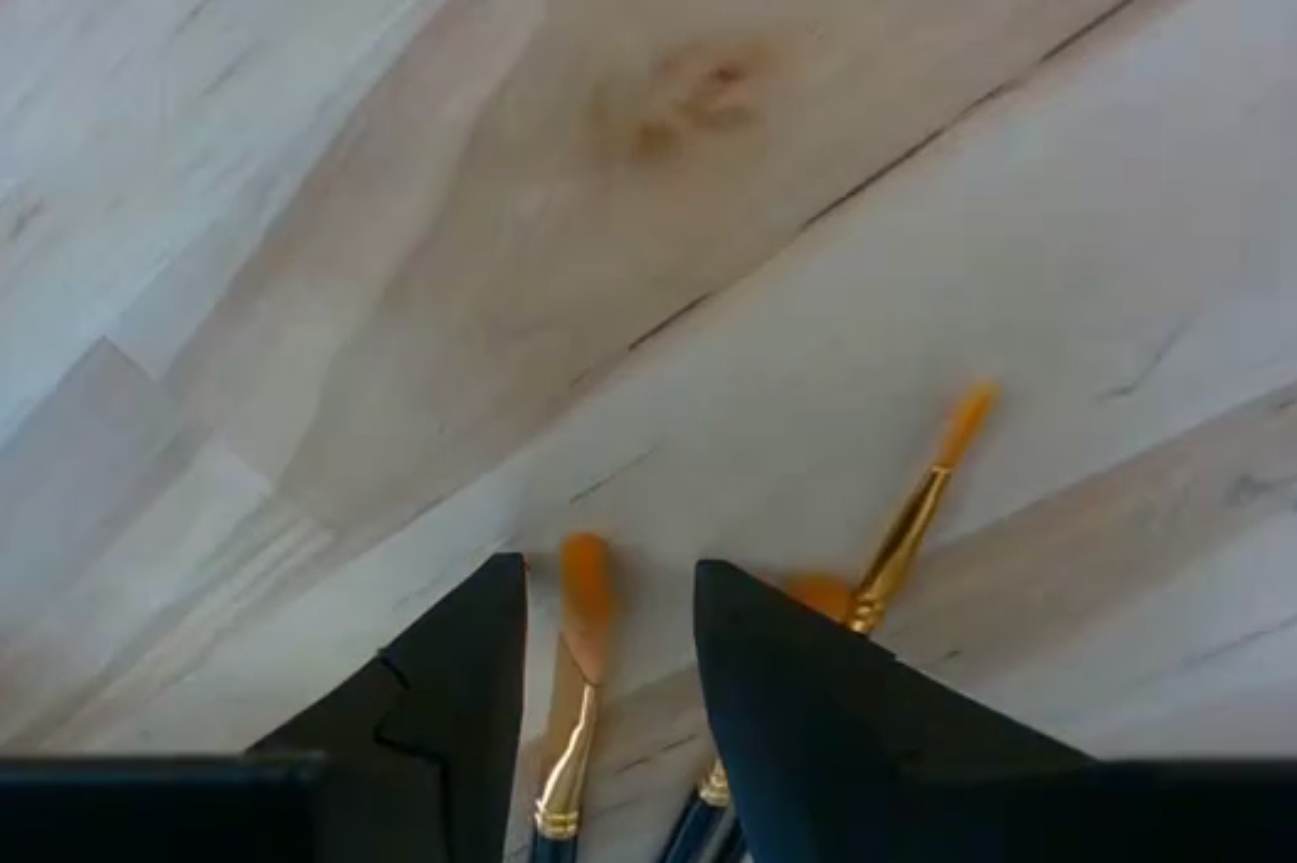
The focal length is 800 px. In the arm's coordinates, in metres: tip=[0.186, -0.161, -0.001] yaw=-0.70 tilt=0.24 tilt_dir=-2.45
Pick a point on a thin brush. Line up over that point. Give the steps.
Thin brush: pixel (578, 647)
Spot straight below the gripper: (611, 590)
Offset right in the image ≈ -0.005 m
Offset up in the image ≈ -0.012 m
Image right, in the arm's axes = (cos(yaw), sin(yaw)) = (cos(-0.70), sin(-0.70)) = (0.765, -0.644)
Image up, in the arm's axes = (-sin(yaw), cos(yaw)) = (0.644, 0.765)
Move = offset right × image right + offset up × image up = -0.005 × (0.765, -0.644) + (-0.012) × (0.644, 0.765) = (-0.012, -0.006) m
New position = tip + move = (0.186, -0.161) + (-0.012, -0.006) = (0.174, -0.167) m
Length of the move = √((-0.012)² + (-0.006)²) = 0.013 m
Already lined up (within 0.02 m)? 0.013 < 0.02, so yes
